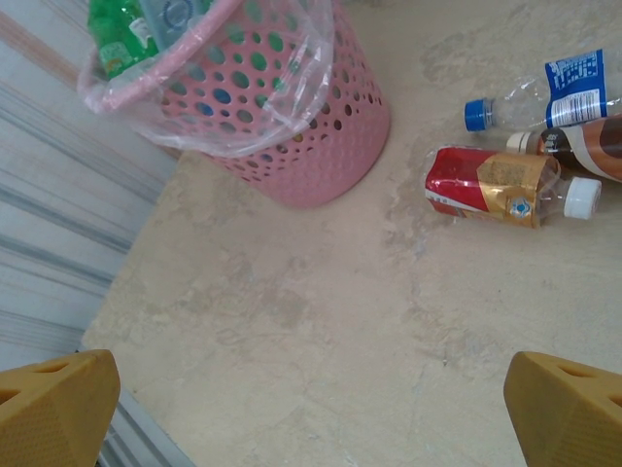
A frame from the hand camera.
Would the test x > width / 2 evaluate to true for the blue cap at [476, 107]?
Yes
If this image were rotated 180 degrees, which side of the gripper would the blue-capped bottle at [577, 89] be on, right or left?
Left
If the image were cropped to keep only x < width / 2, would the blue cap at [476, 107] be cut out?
Yes
